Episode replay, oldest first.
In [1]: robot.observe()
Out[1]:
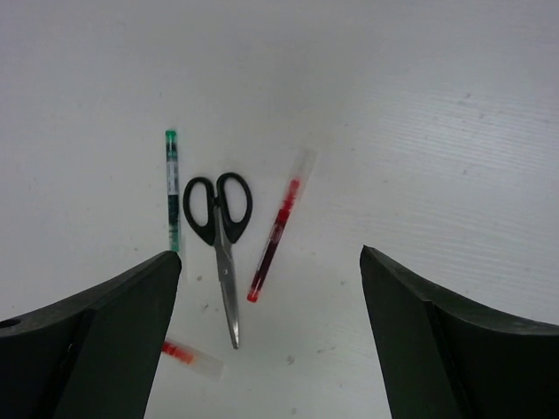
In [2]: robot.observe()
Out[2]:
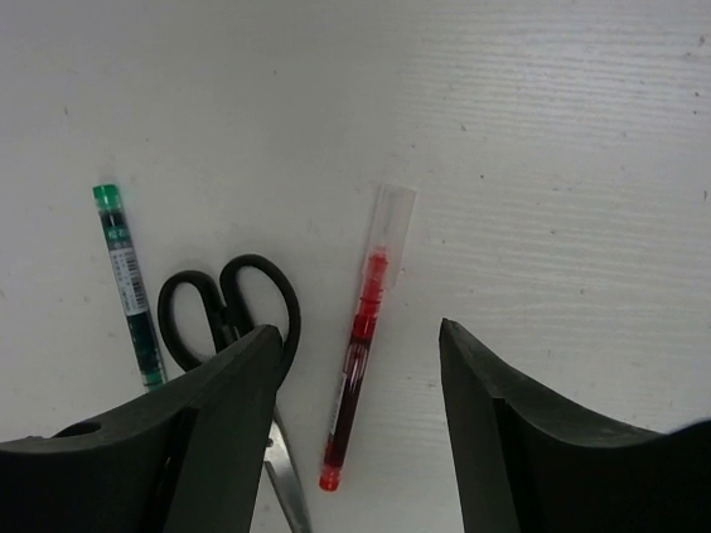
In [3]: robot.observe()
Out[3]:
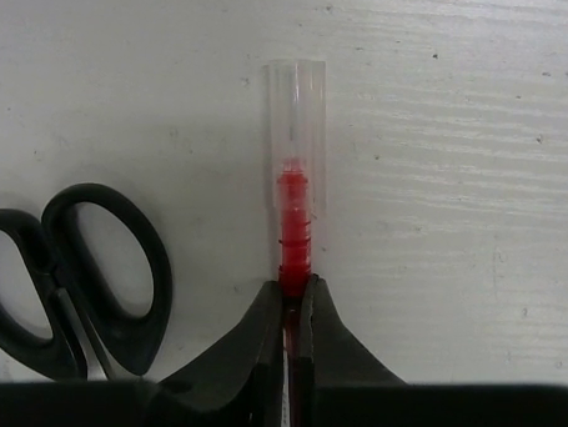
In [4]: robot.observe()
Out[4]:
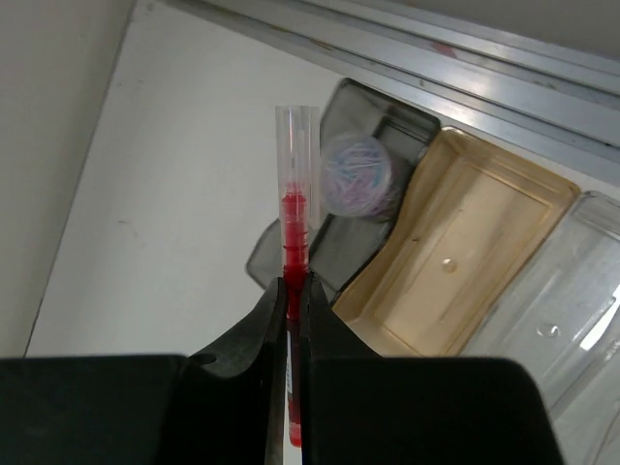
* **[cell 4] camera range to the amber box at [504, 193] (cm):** 26.1
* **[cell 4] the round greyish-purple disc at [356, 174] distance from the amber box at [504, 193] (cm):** 10.2
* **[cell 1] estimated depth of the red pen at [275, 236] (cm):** 30.3
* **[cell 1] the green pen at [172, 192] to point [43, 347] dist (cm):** 26.1
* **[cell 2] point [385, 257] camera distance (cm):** 21.3
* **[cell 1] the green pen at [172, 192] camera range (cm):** 31.8
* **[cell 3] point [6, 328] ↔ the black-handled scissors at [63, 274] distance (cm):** 3.0
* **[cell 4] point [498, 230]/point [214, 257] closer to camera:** point [498, 230]
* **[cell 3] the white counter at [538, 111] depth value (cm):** 12.9
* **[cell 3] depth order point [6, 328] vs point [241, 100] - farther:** point [6, 328]
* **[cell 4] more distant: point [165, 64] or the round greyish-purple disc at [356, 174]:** point [165, 64]
